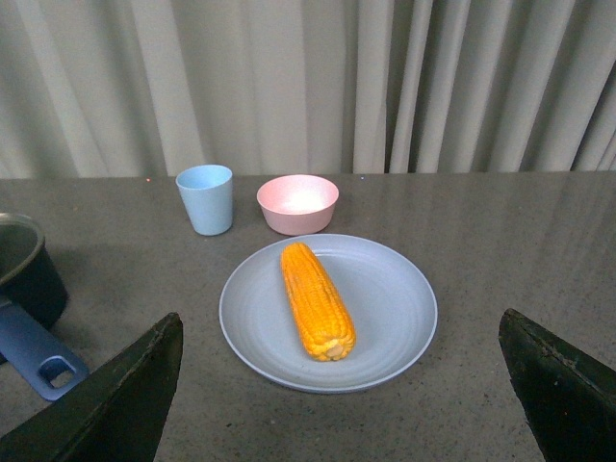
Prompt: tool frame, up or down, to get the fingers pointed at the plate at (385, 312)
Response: Down

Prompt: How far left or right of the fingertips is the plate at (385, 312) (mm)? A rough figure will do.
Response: Right by 75 millimetres

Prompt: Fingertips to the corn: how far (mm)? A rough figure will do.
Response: 276 millimetres

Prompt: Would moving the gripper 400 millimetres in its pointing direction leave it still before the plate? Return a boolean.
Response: False

